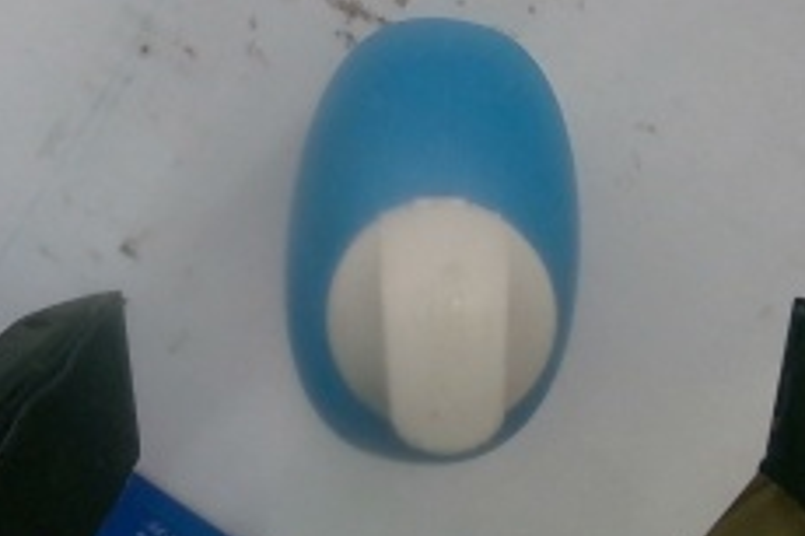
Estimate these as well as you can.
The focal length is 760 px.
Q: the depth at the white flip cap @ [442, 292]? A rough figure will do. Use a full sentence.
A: Seen from the camera, the white flip cap @ [442, 292] lies at a depth of 10 cm.
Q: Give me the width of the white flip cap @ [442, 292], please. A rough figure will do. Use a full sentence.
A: Measured across, the white flip cap @ [442, 292] comes to 3 cm.
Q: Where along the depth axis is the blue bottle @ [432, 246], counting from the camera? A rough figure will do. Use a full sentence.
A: The blue bottle @ [432, 246] is at a depth of 10 cm.
